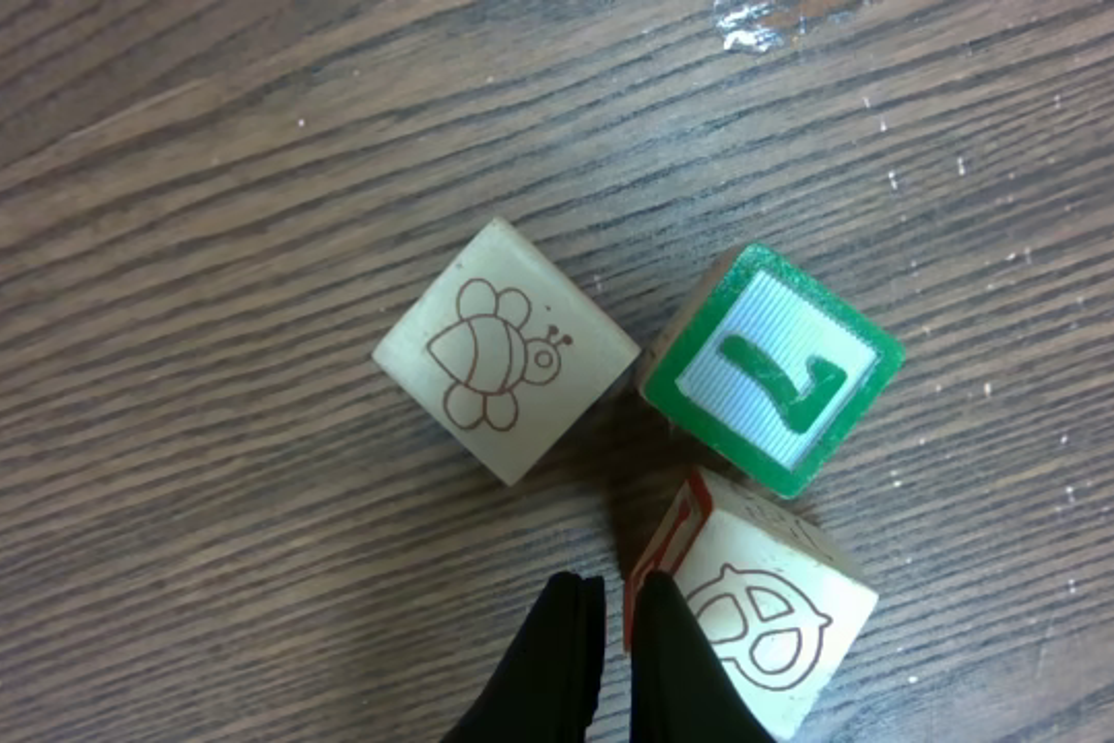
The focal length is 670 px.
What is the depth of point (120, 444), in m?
0.137
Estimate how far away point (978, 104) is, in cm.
12.5
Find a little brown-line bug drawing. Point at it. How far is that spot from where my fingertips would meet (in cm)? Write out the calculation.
Where the fingertips would meet: at (588, 610), depth ≈ 9.5 cm
Little brown-line bug drawing: at (494, 360), depth ≈ 10.2 cm
Forward = object depth - fingertip depth = 10.2 - 9.5 = 0.7 cm
Right of the fingertips ≈ -1.4 cm
Down from the fingertips ≈ -3.6 cm
Distance = sqrt(forward^2 + right^2 + down^2) = sqrt(0.7^2 + (-1.4)^2 + (-3.6)^2) = 3.9 cm
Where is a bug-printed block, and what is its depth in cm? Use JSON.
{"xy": [782, 599], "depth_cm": 10.4}
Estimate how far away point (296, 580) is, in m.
0.139
